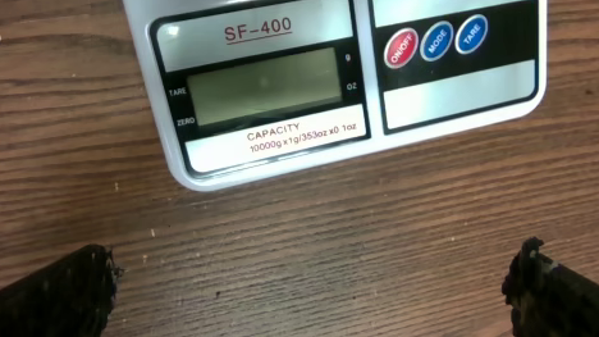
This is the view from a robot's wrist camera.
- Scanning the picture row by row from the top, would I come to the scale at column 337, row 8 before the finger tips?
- Yes.
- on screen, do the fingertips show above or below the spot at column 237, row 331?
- Above.
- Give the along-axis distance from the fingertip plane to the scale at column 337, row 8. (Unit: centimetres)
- 7.6 cm.
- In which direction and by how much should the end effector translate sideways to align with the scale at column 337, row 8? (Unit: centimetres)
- Right by 0.7 cm.
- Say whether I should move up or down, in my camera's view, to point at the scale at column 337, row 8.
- Up.
